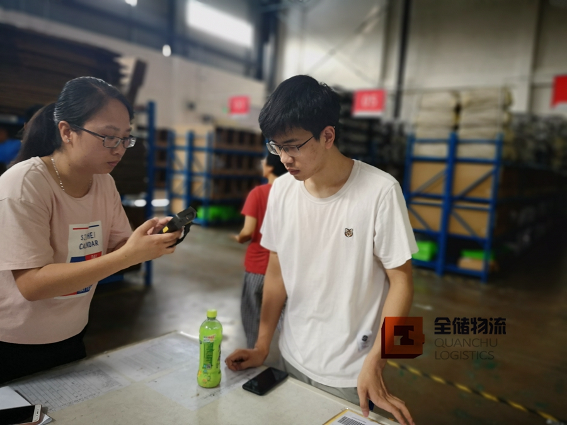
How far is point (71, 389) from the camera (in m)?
1.228
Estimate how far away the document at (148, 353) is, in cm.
147.8
